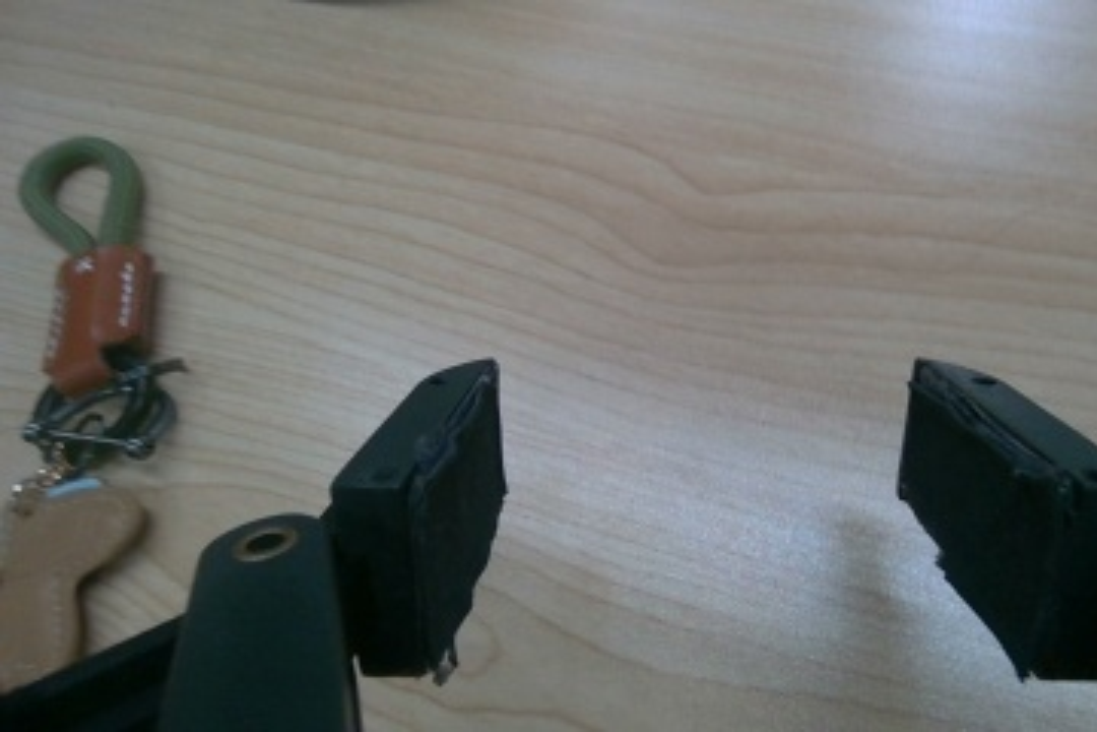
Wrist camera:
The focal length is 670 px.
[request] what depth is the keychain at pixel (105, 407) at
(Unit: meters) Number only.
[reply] 0.155
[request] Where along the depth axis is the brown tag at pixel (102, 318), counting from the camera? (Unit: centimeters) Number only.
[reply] 16.1
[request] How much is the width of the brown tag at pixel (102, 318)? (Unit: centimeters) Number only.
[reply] 2.3
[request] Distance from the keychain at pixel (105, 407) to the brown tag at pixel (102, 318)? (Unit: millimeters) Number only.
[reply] 23
